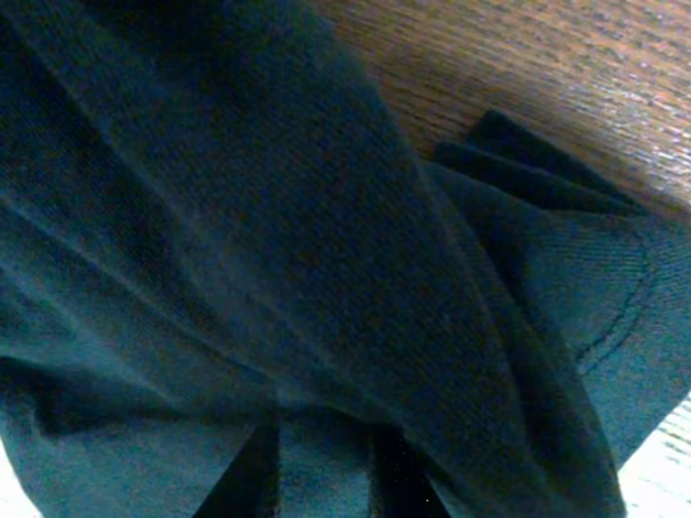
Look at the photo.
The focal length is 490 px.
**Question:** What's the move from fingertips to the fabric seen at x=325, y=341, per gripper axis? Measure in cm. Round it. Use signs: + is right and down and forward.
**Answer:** [0, -3, -1]

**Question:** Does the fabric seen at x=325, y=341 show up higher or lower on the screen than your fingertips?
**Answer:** higher

